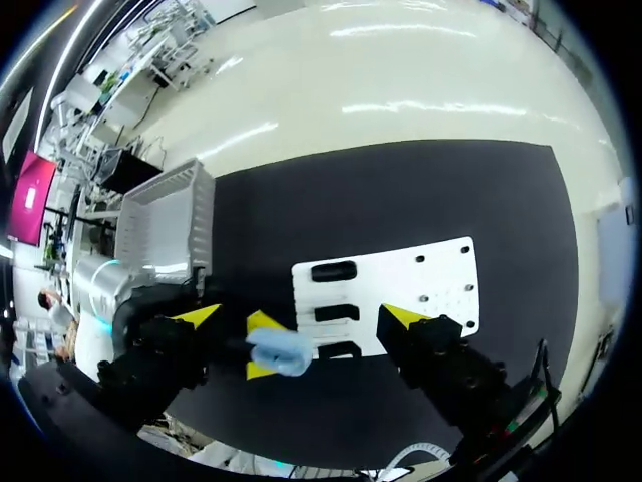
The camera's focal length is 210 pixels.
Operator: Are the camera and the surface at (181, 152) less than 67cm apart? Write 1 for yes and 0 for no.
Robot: 0
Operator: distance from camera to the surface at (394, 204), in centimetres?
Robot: 31.6cm.
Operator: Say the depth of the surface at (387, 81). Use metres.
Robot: 1.182m.
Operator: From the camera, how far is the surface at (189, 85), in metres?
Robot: 1.969m.
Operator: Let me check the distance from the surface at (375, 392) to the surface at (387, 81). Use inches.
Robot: 67.7in.
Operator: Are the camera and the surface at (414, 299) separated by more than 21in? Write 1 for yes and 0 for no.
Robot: 0
